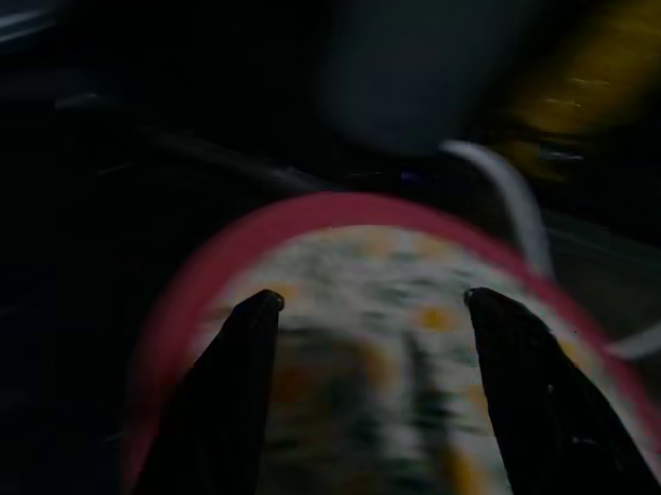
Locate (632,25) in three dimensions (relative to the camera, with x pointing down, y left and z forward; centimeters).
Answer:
(-14.8, -20.0, 28.5)

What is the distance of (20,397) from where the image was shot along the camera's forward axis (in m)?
0.13

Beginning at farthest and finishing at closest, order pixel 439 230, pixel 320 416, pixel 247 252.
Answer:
pixel 439 230 → pixel 247 252 → pixel 320 416

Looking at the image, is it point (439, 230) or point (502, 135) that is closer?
point (439, 230)

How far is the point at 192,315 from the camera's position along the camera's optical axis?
14.3 cm

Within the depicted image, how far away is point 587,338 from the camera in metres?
0.20

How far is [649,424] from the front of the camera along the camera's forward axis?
190 millimetres

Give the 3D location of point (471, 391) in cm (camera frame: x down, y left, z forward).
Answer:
(5.6, -5.5, 17.0)

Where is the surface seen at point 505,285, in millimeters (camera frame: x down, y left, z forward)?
(19, -87, 216)

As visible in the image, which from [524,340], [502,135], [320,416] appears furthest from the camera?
[502,135]

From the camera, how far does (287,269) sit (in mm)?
178

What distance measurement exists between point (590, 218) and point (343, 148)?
0.23 meters

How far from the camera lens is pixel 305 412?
0.468 feet

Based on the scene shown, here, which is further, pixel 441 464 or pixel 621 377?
pixel 621 377

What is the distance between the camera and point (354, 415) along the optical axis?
0.494 ft

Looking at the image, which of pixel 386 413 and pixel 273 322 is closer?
pixel 273 322

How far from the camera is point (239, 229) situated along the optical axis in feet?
0.60

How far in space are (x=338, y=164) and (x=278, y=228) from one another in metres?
0.10

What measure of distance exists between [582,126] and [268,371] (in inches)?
13.29

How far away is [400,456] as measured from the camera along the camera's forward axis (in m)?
0.15

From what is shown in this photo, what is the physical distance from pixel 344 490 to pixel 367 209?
124 mm

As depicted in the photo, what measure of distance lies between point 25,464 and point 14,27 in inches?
8.46
